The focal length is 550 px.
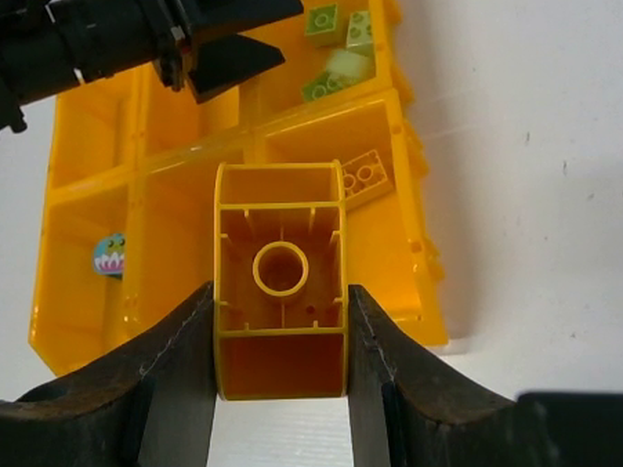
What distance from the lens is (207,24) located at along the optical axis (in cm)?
34.0

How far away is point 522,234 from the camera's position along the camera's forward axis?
399 millimetres

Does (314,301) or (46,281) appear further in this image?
(46,281)

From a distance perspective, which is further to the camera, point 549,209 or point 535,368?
point 549,209

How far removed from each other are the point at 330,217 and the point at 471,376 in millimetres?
292

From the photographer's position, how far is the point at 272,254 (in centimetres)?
13.6

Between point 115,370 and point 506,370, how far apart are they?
1.127ft

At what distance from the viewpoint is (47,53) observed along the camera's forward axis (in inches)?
13.10

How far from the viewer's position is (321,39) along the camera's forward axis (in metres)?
0.51

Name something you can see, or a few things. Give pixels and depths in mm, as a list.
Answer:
- yellow-orange brick [278, 268]: 141 mm
- flat yellow brick [368, 178]: 443 mm

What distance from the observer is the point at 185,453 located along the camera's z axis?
3.98 inches

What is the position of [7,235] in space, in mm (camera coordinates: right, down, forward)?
(-379, 3, 666)

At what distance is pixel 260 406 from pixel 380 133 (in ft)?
0.80

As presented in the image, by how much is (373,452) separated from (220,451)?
409mm

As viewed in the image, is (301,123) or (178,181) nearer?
(301,123)

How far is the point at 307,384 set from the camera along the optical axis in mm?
136

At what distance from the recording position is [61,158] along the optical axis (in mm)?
545

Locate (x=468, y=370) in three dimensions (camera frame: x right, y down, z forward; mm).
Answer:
(112, 98, 388)
